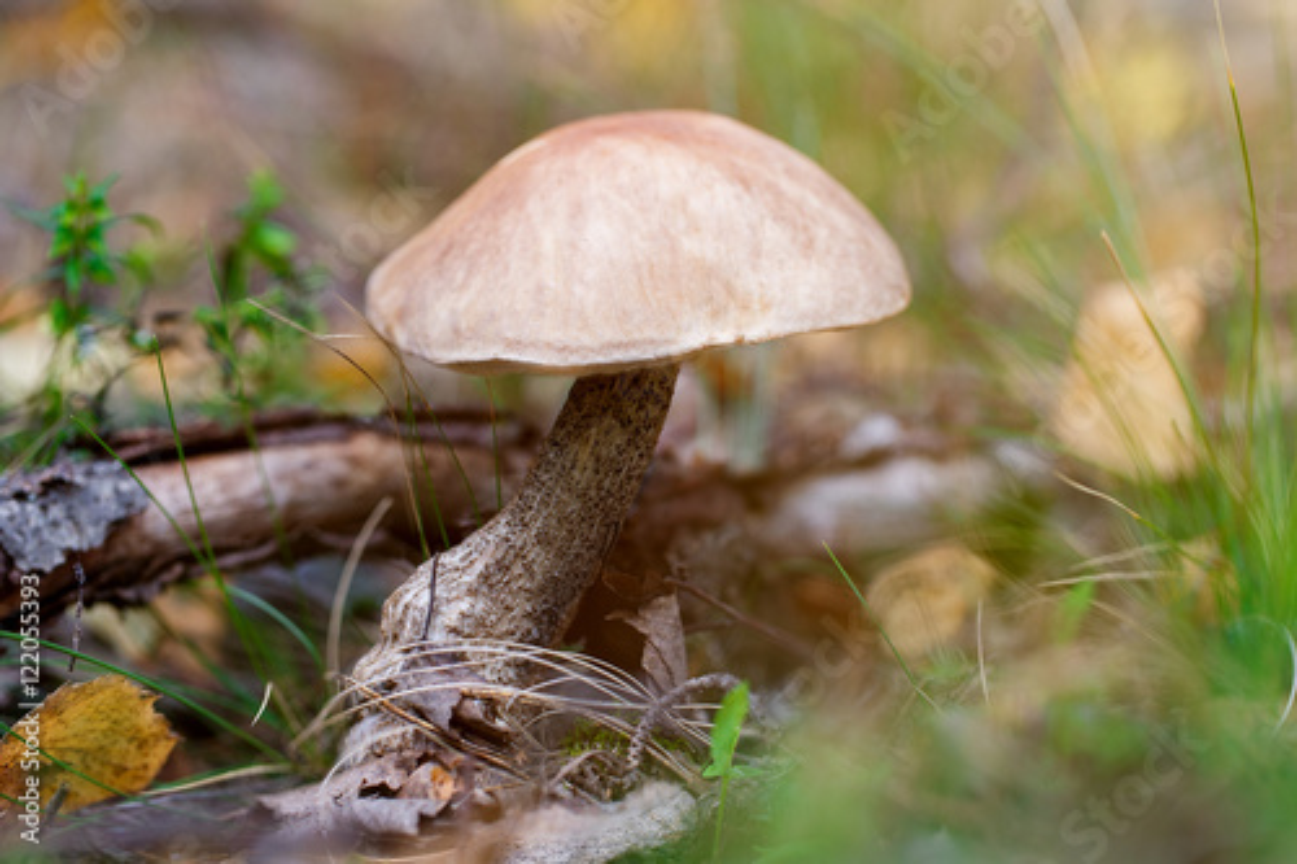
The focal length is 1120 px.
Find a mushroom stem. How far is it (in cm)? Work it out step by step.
Position in the image: (538, 530)
Opposite edges: (382, 678), (678, 367)
Apparent span = √((678 − 382)² + (678 − 367)²) = 429 px
Physical span ≈ 7.4 cm
Depth = focal length × physical span ÷ apparent span = 1120 × 7.4 ÷ 429 = 19.3 cm
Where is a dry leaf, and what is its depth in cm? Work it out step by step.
Position in the image: (1132, 380)
Opposite edges: (1114, 470), (1155, 281)
Apparent span = √((1155 − 1114)² + (470 − 281)²) = 193 px
Physical span ≈ 4.5 cm
Depth = focal length × physical span ÷ apparent span = 1120 × 4.5 ÷ 193 = 26.1 cm
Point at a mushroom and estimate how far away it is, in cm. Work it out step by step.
Position in the image: (610, 320)
Opposite edges: (356, 673), (756, 133)
Apparent span = √((756 − 356)² + (673 − 133)²) = 672 px
Physical span ≈ 10.3 cm
Depth = focal length × physical span ÷ apparent span = 1120 × 10.3 ÷ 672 = 17.2 cm
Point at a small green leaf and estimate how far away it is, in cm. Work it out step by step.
Position in the image: (727, 732)
Opposite edges: (714, 777), (743, 683)
Apparent span = √((743 − 714)² + (777 − 683)²) = 98 px
Physical span ≈ 1.4 cm
Depth = focal length × physical span ÷ apparent span = 1120 × 1.4 ÷ 98 = 16.0 cm
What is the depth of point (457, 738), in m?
0.18
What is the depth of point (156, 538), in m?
0.21
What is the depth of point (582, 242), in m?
0.17
